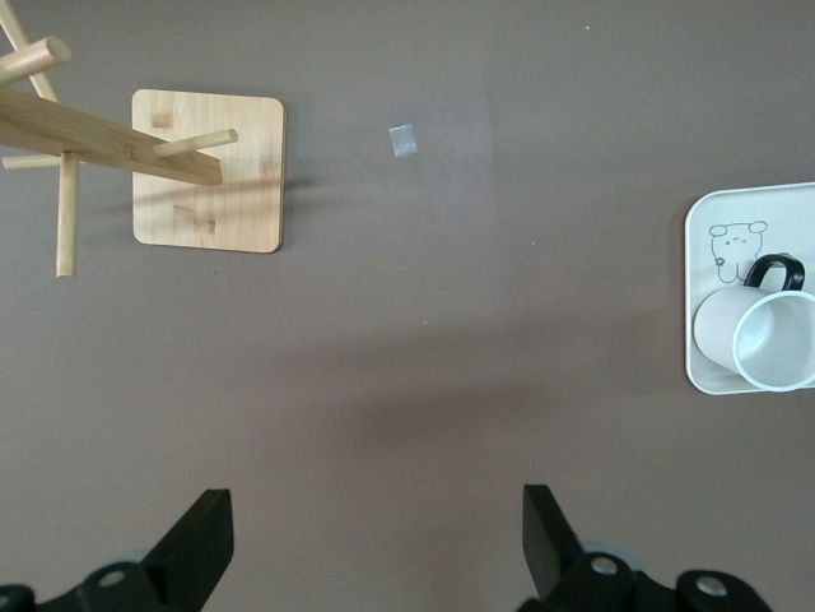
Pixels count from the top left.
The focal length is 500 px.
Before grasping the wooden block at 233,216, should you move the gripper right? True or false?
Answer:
false
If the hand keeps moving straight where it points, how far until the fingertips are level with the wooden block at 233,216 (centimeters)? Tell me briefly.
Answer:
Approximately 37.6 cm.
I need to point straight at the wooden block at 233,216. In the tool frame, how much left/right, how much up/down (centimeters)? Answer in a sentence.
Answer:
It's 18.1 cm to the left and 13.2 cm up.
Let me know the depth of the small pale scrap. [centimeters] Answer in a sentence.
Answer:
It's 51.7 cm away.
